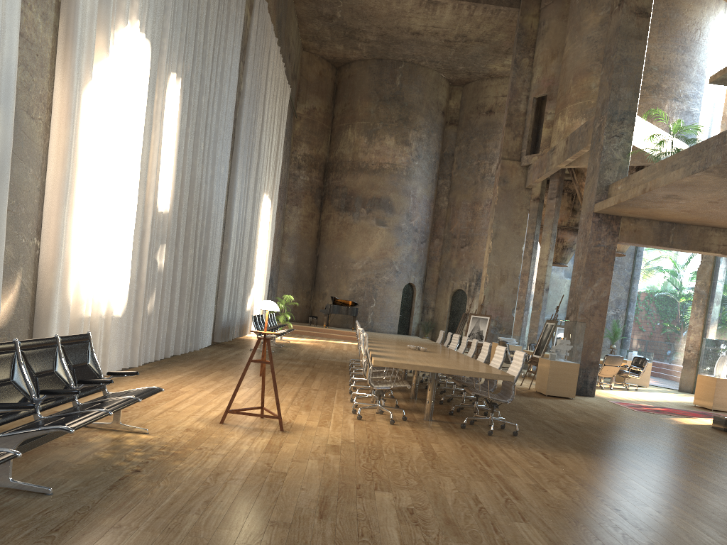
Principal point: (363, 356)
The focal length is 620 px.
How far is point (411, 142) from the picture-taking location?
2614 centimetres

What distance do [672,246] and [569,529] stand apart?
1081 cm

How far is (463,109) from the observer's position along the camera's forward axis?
27438 millimetres

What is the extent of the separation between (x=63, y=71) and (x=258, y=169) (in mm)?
11372

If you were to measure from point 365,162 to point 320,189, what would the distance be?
255 cm

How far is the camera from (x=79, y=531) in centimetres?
324

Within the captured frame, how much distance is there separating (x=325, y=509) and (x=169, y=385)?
4845 mm

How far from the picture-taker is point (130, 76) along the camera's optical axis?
24.9 ft

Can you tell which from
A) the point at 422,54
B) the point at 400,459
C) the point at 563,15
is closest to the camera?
the point at 400,459

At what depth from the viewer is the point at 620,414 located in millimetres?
10982

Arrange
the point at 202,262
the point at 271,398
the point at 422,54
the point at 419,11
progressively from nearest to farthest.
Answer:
1. the point at 271,398
2. the point at 202,262
3. the point at 419,11
4. the point at 422,54

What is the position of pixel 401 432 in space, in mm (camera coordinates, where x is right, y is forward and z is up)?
(422, 6924, -840)

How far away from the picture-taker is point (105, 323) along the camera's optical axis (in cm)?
778

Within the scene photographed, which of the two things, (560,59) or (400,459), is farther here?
(560,59)

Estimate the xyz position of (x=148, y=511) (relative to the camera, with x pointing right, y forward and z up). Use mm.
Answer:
(-1256, 3638, -901)

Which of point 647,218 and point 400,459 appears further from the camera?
point 647,218

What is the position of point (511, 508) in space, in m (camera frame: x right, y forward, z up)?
(1.08, 4.55, -1.11)

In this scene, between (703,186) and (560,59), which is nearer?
(703,186)

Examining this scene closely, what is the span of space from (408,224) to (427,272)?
2725 millimetres

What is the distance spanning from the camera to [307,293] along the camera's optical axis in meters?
27.7

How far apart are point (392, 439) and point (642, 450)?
3.26m

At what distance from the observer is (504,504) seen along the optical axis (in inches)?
182

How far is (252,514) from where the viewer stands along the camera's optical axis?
3.80m
